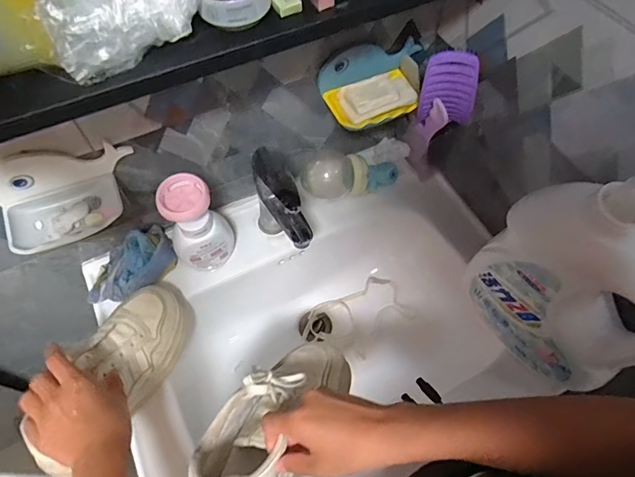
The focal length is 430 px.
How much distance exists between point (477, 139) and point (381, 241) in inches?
8.59

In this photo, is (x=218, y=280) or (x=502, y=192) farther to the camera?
(x=218, y=280)

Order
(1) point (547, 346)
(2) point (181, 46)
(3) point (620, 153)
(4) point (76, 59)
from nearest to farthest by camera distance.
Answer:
1. (4) point (76, 59)
2. (2) point (181, 46)
3. (3) point (620, 153)
4. (1) point (547, 346)

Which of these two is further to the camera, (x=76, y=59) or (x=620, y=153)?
(x=620, y=153)

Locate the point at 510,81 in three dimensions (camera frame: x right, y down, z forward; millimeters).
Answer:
(237, -193, 530)

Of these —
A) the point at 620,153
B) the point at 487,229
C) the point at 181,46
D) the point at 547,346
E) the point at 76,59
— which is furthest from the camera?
the point at 487,229

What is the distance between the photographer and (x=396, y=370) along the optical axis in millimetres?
684

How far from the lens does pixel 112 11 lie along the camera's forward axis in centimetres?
33.0

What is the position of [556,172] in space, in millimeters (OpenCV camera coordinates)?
(288, -79, 522)

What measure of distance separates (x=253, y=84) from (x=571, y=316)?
0.453 metres

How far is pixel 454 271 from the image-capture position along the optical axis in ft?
2.193

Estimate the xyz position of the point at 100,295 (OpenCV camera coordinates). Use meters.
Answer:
(-0.308, 0.080, 0.615)

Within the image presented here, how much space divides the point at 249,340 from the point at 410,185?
378 millimetres

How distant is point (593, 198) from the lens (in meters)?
0.392

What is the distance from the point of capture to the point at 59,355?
0.459 m

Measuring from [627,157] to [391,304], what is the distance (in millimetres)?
417

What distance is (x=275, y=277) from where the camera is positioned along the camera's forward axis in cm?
75.6

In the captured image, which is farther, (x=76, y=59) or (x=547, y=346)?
(x=547, y=346)

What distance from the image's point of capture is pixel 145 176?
0.568 m

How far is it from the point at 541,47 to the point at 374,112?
0.202m

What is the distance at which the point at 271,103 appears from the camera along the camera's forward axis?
58.3cm

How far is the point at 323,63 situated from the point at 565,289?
395 mm

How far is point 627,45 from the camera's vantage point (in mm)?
388
